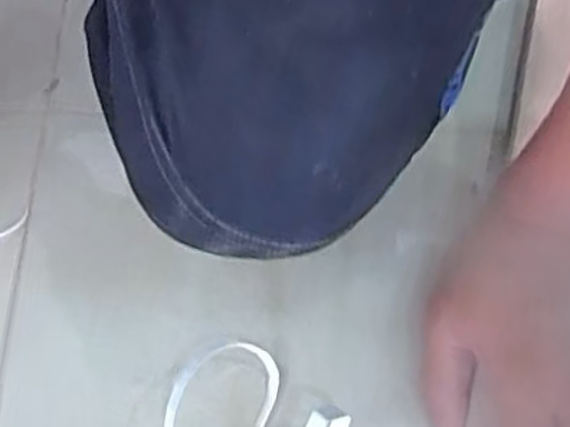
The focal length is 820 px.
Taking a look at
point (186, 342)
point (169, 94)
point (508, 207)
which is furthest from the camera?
point (186, 342)

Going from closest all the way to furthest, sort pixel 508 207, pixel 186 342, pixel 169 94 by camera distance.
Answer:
pixel 169 94, pixel 508 207, pixel 186 342

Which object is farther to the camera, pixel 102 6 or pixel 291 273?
pixel 291 273

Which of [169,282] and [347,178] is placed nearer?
[347,178]

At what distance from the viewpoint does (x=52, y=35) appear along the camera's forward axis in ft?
1.601

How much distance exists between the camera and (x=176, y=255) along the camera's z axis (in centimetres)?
43.2

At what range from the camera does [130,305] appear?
425mm

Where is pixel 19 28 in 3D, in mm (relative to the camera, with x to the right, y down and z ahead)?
(-160, -112, 489)

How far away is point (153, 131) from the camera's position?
1.128 ft

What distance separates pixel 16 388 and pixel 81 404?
0.034 meters

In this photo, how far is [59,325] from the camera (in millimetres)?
420

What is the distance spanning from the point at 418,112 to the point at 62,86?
0.728 feet

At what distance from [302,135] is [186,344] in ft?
0.482

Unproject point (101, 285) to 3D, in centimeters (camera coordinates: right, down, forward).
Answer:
(-9.7, 3.8, 42.8)

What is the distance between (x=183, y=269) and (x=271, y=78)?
14.7 cm

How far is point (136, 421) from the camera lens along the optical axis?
1.332 feet

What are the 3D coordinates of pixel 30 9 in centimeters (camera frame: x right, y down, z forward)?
(-15.5, -12.4, 49.4)

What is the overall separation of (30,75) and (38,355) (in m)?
0.169

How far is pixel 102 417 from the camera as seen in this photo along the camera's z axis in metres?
0.406

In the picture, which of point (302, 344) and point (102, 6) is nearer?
point (102, 6)

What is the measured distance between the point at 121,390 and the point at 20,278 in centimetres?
8.2

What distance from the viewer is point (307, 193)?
1.113 feet

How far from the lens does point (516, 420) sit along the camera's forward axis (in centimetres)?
37.0
